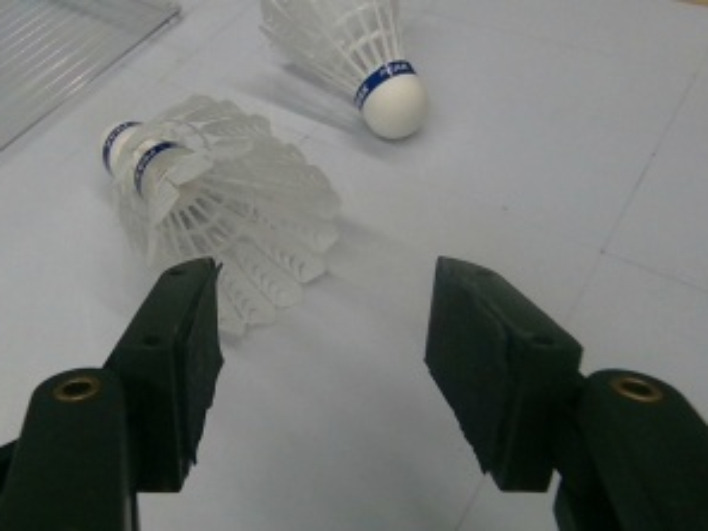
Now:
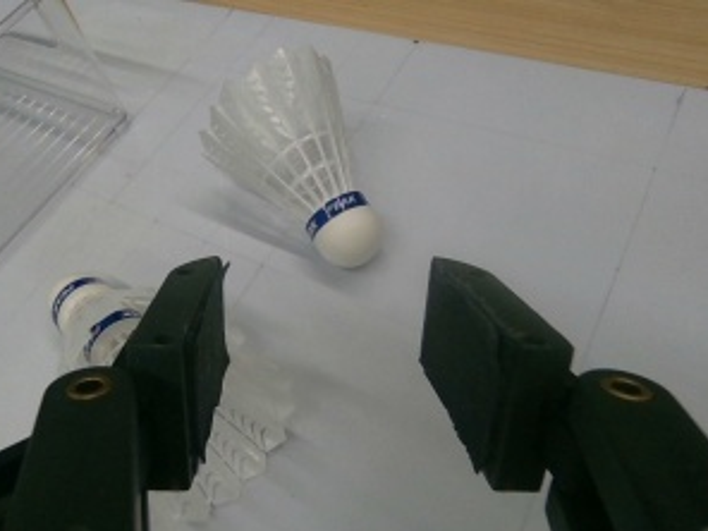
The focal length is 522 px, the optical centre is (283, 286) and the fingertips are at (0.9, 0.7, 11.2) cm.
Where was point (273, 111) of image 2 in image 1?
out of view
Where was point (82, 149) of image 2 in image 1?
[132, 36]
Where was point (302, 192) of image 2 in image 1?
[356, 58]
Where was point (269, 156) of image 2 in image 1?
[328, 21]
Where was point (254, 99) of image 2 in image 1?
out of view
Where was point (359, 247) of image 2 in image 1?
[405, 119]
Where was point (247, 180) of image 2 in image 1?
[301, 49]
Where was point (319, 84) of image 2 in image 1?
out of view
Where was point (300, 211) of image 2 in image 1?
[351, 79]
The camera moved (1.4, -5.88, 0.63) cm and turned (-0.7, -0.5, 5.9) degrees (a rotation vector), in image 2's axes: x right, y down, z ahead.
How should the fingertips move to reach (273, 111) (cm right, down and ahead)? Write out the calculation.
Same point in image 1: out of view, so can't triangulate
Depth ≈ 19.1 cm
Right of the camera = (x - centre x) × depth / focal length = (273 - 283) × 19.1 / 522 = -0.4 cm
Down from the camera = (y - centre y) × depth / focal length = (111 - 286) × 19.1 / 522 = -6.4 cm
From the fingertips = (right, down, depth) - fingertips = (-0.4, -6.4, 19.1) - (0.9, 0.7, 11.2) = (-1.3, -7.1, 7.9) cm
Would the fingertips close on that exact spot? no
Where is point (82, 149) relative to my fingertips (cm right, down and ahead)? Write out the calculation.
Same point in image 1: (132, 36)
Lens distortion: small
Without the rotation = (132, 36) rotated by (0.7, 0.5, -5.9) degrees = (111, 46)
Shift in y = 46 - 149 = -103 px
Pixels from centre = 46 - 286 = -240 px
Depth = (focal length × move down - pixels from centre × move ahead) / shift = (522 × (-5.88) - (-240) × 0.63) / (-103) = (-3069.36 - (-151.2)) / (-103) = -2918.16 / (-103) = 28.3 cm
Right of the camera = (x - centre x) × depth / focal length = (82 - 283) × 28.3 / 522 = -10.9 cm
Down from the camera = (y - centre y) × depth / focal length = (149 - 286) × 28.3 / 522 = -7.4 cm
From the fingertips = (right, down, depth) - fingertips = (-10.9, -7.4, 28.3) - (0.9, 0.7, 11.2) = (-11.8, -8.1, 17.1) cm
Would the fingertips close on that exact spot? no
